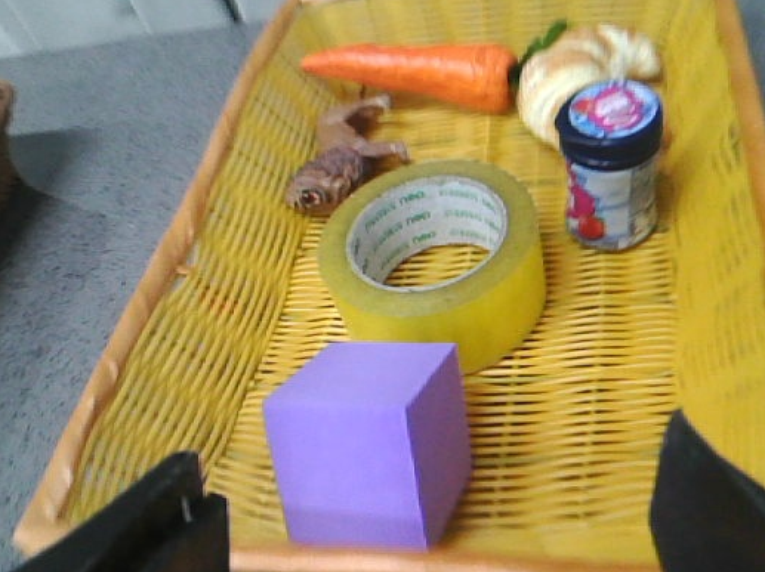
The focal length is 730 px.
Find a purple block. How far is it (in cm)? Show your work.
Position in the image: (372, 441)
Edges: (270, 446), (469, 446)
Apparent size = 469 - 270 = 199 px
Physical size ≈ 7.6 cm
Depth = focal length × physical size / apparent size = 730 × 7.6 / 199 = 27.9 cm
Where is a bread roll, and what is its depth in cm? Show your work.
Position in the image: (586, 61)
Edges: (521, 118), (640, 34)
Apparent size = √((640 - 521)² + (118 - 34)²) = 146 px
Physical size ≈ 8.7 cm
Depth = focal length × physical size / apparent size = 730 × 8.7 / 146 = 43.5 cm
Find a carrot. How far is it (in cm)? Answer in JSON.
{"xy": [412, 70], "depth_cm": 46.2}
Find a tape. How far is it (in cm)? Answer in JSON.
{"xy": [434, 262], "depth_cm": 41.6}
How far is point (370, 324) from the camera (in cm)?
33.2
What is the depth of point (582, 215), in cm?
37.8
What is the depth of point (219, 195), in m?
0.41
